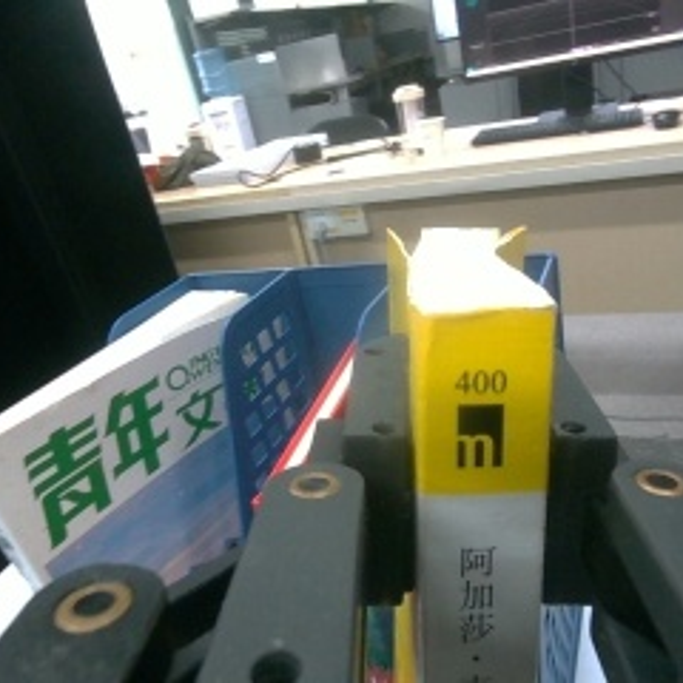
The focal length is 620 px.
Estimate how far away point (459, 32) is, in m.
1.73
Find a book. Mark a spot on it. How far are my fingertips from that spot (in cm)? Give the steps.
Where the fingertips would meet: at (447, 379), depth ≈ 11.2 cm
Book: at (476, 320), depth ≈ 7.0 cm
Forward = object depth − fingertip depth = 7.0 − 11.2 = -4.2 cm
Right of the fingertips ≈ 0.0 cm
Down from the fingertips ≈ -0.9 cm
Total distance = √(forward² + right² + down²) = √((-4.2)² + 0.0² + (-0.9)²) = 4.3 cm
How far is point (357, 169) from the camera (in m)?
1.68
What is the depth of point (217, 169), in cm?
183.5
